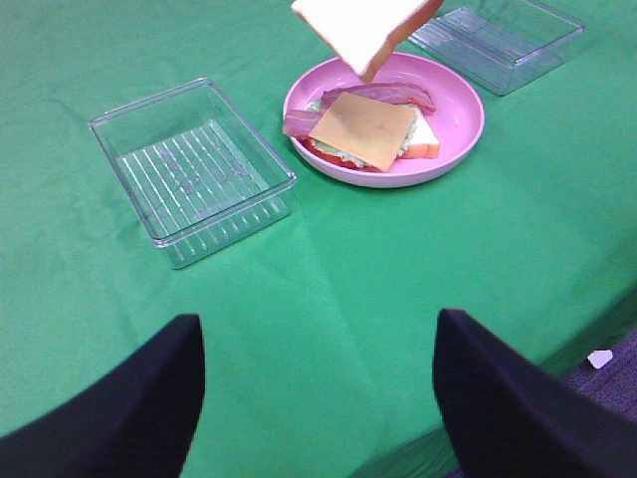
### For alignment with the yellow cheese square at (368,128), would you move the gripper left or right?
right

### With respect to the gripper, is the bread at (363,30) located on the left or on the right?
right

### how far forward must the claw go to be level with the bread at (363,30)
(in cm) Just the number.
30.6

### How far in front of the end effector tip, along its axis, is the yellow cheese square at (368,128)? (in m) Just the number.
0.394

